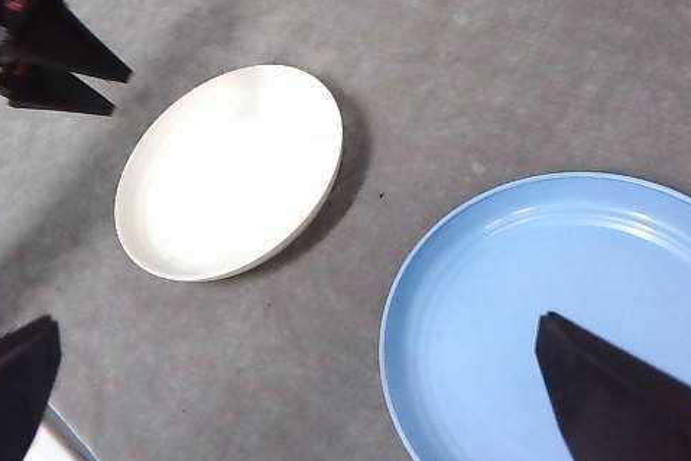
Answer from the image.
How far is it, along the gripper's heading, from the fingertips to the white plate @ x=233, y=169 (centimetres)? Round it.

39

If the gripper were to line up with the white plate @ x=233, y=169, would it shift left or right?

left

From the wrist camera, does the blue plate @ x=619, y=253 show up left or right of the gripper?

right

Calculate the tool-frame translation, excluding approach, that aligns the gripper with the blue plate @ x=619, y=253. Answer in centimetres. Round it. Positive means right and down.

18, 10

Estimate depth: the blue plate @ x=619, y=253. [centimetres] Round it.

36

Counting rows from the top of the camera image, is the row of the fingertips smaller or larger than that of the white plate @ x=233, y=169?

larger

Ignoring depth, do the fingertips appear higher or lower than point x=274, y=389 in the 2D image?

higher

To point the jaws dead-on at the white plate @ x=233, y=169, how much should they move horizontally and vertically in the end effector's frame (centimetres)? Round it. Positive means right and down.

-5, 11

